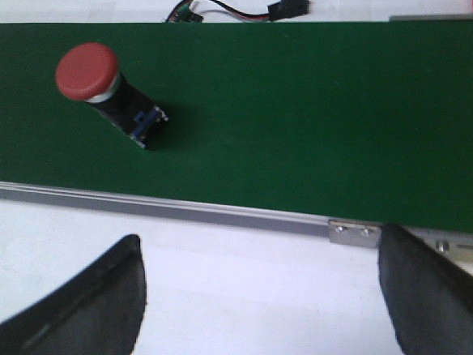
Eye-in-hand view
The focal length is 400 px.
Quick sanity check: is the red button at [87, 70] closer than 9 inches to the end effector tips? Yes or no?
yes

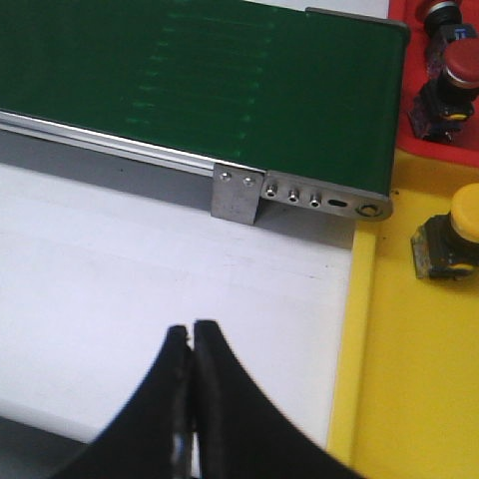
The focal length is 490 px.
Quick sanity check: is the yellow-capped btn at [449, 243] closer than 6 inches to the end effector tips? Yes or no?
no

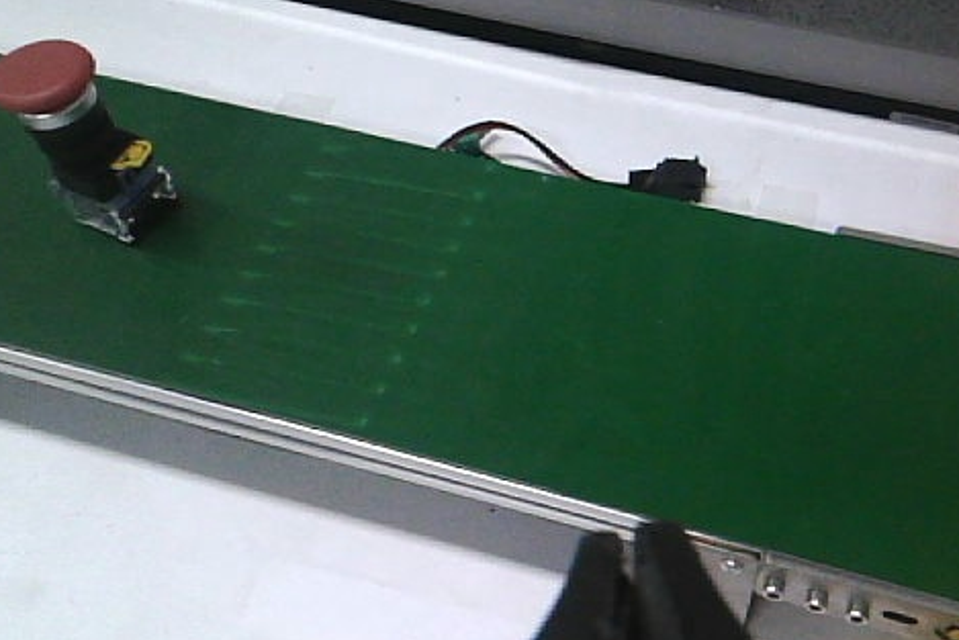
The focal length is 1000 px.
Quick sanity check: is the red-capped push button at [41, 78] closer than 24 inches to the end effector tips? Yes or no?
yes

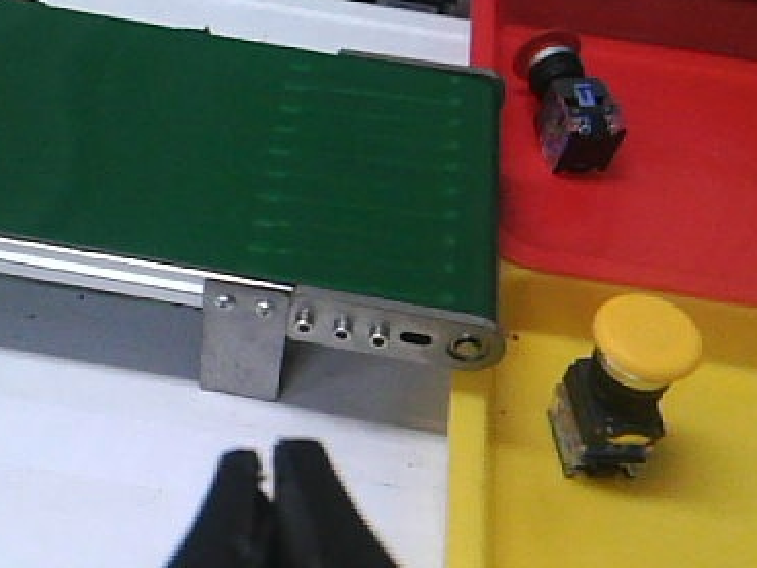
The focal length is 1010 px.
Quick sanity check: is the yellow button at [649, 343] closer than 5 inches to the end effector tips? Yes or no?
no

